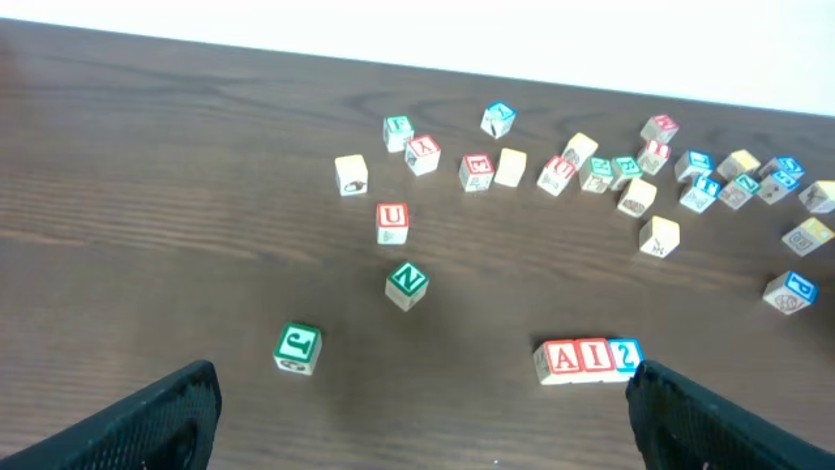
- required lateral move for the block at pixel [296, 351]: left
